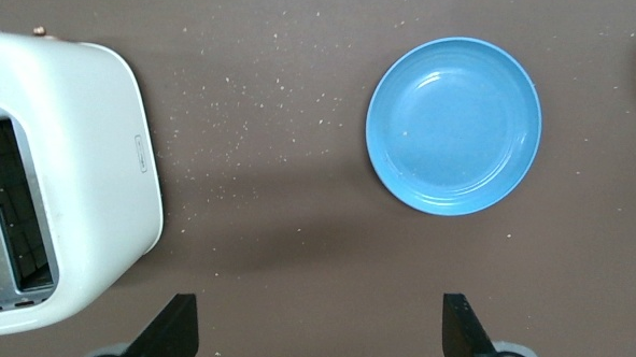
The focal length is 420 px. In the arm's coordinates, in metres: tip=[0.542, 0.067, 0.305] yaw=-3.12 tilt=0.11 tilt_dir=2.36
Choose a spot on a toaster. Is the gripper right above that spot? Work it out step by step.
Toaster: at (74, 184)
Where the gripper would land: (316, 154)
Gap right in the image ≈ -0.177 m
Gap up in the image ≈ 0.015 m (measured in the arm's xy plane; from this camera angle, the point appears below the landing spot)
Image right, in the arm's axes = (cos(yaw), sin(yaw)) = (cos(-3.12), sin(-3.12)) = (-1.000, -0.022)
Image up, in the arm's axes = (-sin(yaw), cos(yaw)) = (0.022, -1.000)
Move = gap right × image right + gap up × image up = -0.177 × (-1.000, -0.022) + 0.015 × (0.022, -1.000) = (0.177, -0.011) m
New position = tip + move = (0.542, 0.067) + (0.177, -0.011) = (0.719, 0.056) m
Length of the move = √(0.177² + (-0.011)²) = 0.177 m
Lined up (within 0.02 m)? 0.177 ≥ 0.02, so no
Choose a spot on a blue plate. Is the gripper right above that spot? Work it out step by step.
Blue plate: at (454, 125)
Where the gripper would land: (316, 154)
Gap right in the image ≈ 0.158 m
Gap up in the image ≈ 0.029 m
Image right, in the arm's axes = (cos(yaw), sin(yaw)) = (cos(-3.12), sin(-3.12)) = (-1.000, -0.022)
Image up, in the arm's axes = (-sin(yaw), cos(yaw)) = (0.022, -1.000)
Move = gap right × image right + gap up × image up = 0.158 × (-1.000, -0.022) + 0.029 × (0.022, -1.000) = (-0.157, -0.032) m
New position = tip + move = (0.542, 0.067) + (-0.157, -0.032) = (0.385, 0.035) m
Length of the move = √((-0.157)² + (-0.032)²) = 0.160 m
Lined up (within 0.02 m)? 0.160 ≥ 0.02, so no
